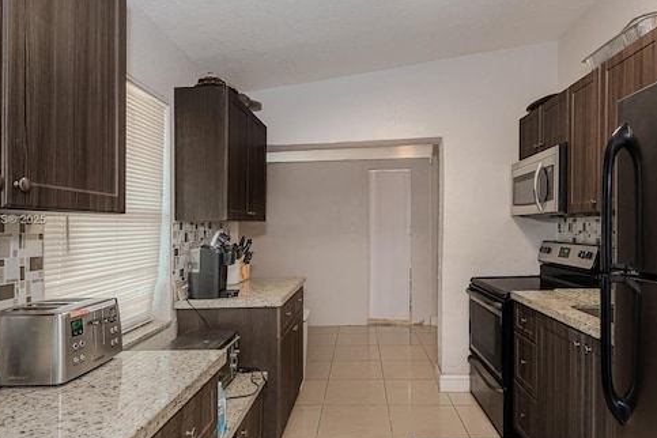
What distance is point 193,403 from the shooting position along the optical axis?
138 cm

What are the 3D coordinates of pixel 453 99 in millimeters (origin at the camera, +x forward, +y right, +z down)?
(3897, 1072, -1025)

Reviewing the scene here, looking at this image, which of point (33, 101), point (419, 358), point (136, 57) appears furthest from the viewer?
point (419, 358)

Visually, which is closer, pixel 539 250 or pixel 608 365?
pixel 608 365

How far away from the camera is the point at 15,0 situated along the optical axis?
104 cm

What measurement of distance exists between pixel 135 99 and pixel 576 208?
270 centimetres

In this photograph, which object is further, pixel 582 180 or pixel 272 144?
pixel 272 144

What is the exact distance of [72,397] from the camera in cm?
118

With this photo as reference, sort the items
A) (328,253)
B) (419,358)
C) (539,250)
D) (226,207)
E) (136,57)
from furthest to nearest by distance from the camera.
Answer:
(328,253), (419,358), (539,250), (226,207), (136,57)

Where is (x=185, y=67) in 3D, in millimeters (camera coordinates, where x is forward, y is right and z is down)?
(3031, -990, -1047)

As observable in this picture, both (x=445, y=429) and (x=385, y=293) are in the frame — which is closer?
(x=445, y=429)

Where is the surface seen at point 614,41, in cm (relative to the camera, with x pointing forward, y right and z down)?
(244, 151, -94)

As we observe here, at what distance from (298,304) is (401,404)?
1120mm

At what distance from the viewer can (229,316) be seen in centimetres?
278

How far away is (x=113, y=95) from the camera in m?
1.48

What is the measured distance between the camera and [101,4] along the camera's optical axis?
1.41m

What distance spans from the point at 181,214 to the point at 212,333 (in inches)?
32.0

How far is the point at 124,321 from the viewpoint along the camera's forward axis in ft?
7.81

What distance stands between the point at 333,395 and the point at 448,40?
295 centimetres

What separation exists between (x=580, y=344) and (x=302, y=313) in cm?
224

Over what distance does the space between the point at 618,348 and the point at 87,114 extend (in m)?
1.87

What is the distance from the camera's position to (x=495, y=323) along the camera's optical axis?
3.09m

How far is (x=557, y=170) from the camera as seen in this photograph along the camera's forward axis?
2.94 meters
